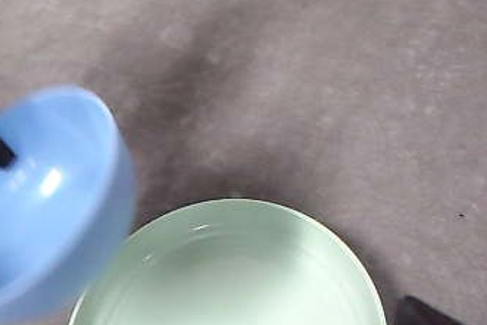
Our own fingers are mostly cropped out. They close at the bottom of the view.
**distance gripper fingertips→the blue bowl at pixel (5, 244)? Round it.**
0.31 meters

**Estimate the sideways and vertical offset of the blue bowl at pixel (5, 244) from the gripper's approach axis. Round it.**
0.09 meters to the left, 0.13 meters down

